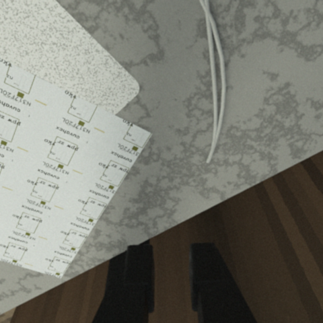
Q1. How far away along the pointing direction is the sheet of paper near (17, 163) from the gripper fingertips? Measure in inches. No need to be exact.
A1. 9

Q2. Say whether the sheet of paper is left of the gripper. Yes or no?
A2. Yes

